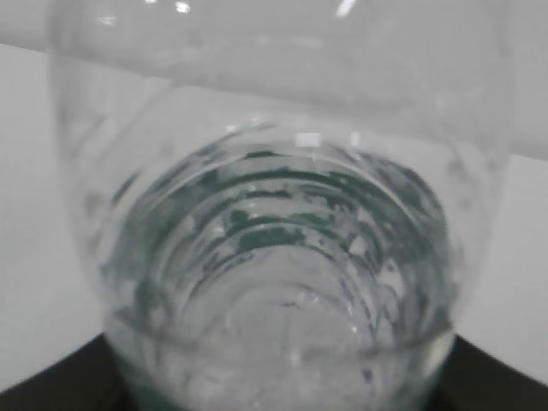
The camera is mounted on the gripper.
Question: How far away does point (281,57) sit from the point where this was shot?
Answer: 42.6 cm

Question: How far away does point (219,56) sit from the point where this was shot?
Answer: 44.9 cm

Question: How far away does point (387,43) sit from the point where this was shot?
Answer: 37.8 cm

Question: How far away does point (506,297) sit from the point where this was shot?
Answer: 22.5 cm

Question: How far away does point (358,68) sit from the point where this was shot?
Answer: 39.9 cm

